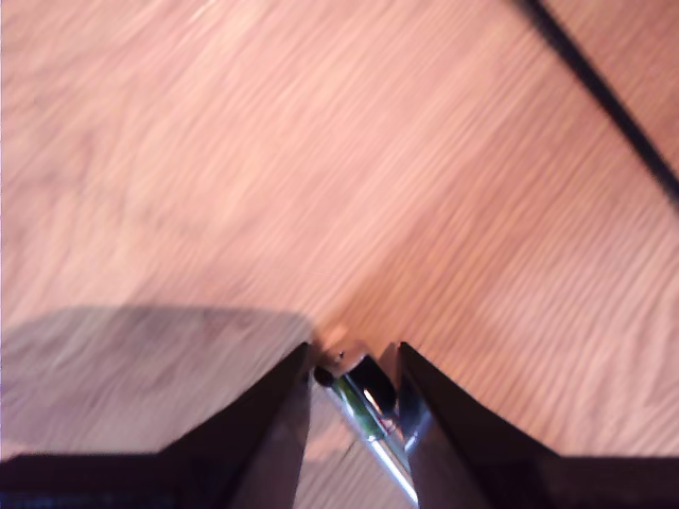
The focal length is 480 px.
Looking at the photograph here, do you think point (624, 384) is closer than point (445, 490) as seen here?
No

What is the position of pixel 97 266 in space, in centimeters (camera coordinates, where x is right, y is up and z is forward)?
(-6.2, -0.3, 12.1)

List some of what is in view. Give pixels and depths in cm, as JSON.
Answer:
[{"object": "laser pointer", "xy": [362, 398], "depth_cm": 13.0}]

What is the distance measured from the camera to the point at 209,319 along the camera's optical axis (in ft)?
0.427

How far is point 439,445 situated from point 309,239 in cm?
6.5

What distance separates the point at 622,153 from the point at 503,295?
6.0 cm

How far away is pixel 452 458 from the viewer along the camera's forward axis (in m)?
0.084

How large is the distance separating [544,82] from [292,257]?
0.092 m

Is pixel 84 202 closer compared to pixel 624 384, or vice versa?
pixel 84 202

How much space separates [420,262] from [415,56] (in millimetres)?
58

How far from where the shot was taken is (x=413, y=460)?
0.112m

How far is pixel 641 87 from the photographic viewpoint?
15.4 cm

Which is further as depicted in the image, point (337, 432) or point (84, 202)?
point (337, 432)

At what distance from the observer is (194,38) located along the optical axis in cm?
11.9

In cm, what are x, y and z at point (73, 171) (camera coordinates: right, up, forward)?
(-6.5, 2.0, 11.6)

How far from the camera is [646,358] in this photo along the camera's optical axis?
17.2 centimetres

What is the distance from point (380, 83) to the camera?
13.2cm

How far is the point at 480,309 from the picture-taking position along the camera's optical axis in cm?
15.1
